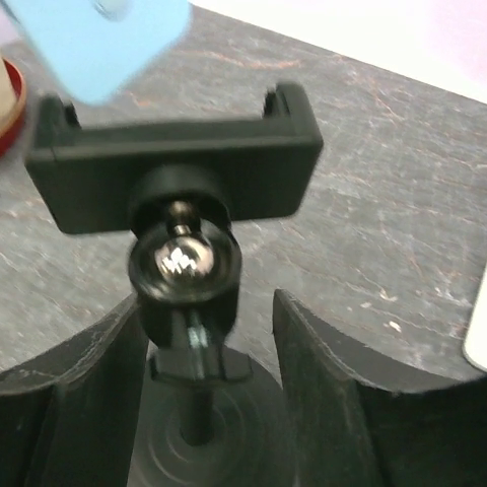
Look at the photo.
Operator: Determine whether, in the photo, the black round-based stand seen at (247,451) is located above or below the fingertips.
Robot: below
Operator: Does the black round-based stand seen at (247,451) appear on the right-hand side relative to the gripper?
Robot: yes
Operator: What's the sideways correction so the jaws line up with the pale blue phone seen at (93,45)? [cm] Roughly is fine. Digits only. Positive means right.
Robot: -5
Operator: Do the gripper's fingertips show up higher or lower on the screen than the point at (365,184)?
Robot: lower
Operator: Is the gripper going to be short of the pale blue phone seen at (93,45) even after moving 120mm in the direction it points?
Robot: no
